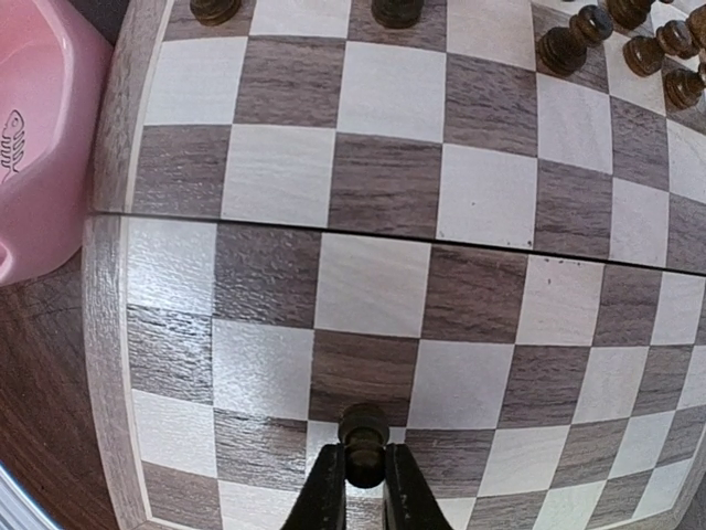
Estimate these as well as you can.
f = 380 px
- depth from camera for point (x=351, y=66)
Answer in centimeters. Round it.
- around 10 cm
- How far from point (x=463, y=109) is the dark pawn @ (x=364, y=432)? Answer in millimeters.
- around 97 mm
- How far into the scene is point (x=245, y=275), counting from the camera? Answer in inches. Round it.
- around 4 in
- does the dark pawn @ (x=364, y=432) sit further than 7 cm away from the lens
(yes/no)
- yes
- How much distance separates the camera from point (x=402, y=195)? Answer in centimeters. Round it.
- around 10 cm
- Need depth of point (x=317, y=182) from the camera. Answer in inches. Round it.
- around 4 in
